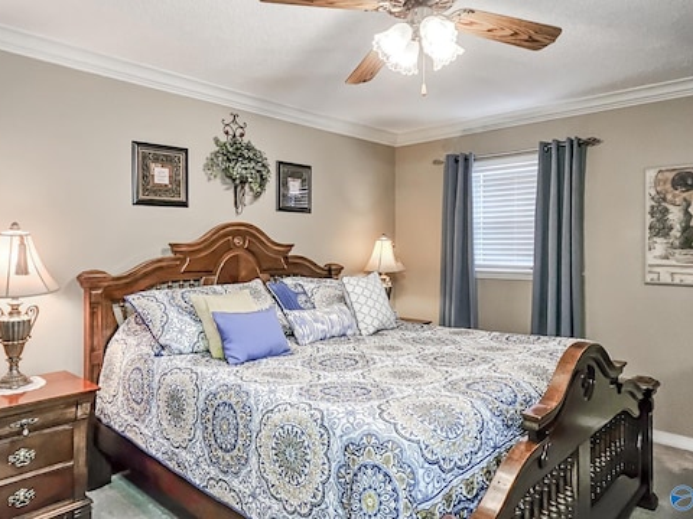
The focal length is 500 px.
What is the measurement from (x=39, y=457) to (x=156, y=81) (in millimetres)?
2262

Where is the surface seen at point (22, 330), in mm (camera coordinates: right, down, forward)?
(-1539, 339, 2250)

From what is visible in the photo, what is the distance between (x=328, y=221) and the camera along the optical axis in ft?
14.6

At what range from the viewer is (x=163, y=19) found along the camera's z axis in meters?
2.40

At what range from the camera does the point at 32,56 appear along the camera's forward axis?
2574mm

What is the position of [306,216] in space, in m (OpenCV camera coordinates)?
(-0.34, -0.36, 4.24)

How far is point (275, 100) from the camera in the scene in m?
3.78

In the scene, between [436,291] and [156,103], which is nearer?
[156,103]

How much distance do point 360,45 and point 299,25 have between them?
411mm

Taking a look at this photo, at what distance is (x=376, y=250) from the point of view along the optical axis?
457 cm

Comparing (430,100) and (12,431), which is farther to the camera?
(430,100)

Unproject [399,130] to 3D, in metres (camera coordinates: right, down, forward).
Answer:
(0.49, -1.24, 4.87)

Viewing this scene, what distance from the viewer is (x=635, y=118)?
3.80 meters

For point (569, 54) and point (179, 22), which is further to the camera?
point (569, 54)

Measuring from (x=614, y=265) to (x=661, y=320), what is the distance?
1.57 feet

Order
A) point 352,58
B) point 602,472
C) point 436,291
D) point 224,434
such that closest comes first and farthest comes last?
point 224,434 → point 602,472 → point 352,58 → point 436,291

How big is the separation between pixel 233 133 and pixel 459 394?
2.53 m

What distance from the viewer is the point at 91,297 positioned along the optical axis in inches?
109

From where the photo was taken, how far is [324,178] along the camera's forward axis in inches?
172

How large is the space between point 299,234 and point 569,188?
211 centimetres

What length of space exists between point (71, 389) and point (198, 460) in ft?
2.47

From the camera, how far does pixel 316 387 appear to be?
6.68 ft

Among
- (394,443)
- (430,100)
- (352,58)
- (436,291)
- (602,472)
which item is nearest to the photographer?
(394,443)
